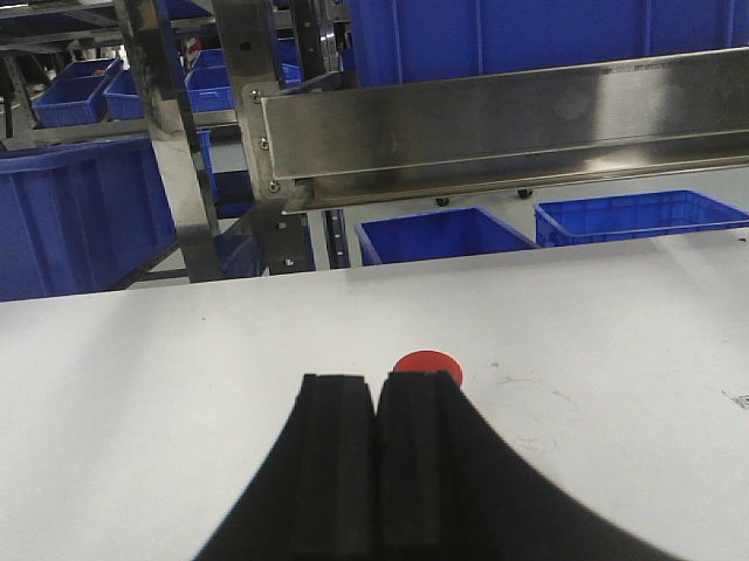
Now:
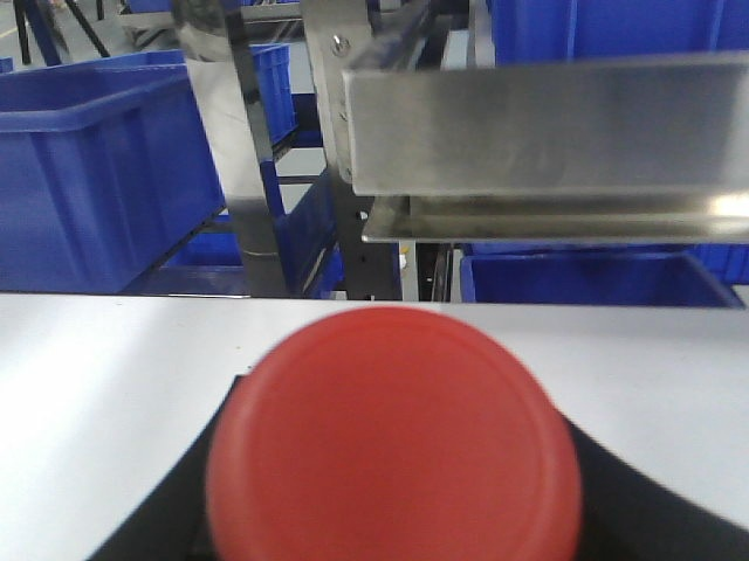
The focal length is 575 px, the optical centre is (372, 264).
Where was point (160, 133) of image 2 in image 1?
[111, 183]
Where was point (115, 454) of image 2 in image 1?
[105, 375]
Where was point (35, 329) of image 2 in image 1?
[20, 318]
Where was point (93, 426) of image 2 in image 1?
[83, 363]
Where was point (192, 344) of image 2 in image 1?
[155, 313]
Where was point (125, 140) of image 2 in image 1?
[86, 183]
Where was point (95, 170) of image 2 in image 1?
[64, 202]
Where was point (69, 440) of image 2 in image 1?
[65, 373]
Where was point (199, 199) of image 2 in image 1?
[141, 242]
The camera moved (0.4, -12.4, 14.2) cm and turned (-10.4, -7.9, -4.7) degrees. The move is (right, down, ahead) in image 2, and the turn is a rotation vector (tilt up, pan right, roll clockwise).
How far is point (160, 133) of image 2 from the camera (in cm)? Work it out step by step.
In image 1: (111, 183)
Lens distortion: small
With the camera's turn undone = (111, 183) rotated by (10.4, 7.9, 4.7) degrees = (204, 61)
Disparity in y = 61 - 133 = -72 px
Pixels from centre = 61 - 264 = -203 px
Depth = (focal length * move down - pixels from centre * move ahead) / disparity = (575 * (-12.4) - (-203) * 14.2) / (-72) = (-7130 - (-2882.6)) / (-72) = -4247.4 / (-72) = 59.0 cm
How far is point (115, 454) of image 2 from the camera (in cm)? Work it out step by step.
In image 1: (105, 375)
Lens distortion: small
With the camera's turn undone = (105, 375) rotated by (10.4, 7.9, 4.7) degrees = (196, 249)
Disparity in y = 249 - 454 = -205 px
Pixels from centre = 249 - 264 = -15 px
Depth = (focal length * move down - pixels from centre * move ahead) / disparity = (575 * (-12.4) - (-15) * 14.2) / (-205) = (-7130 - (-213)) / (-205) = -6917 / (-205) = 33.7 cm
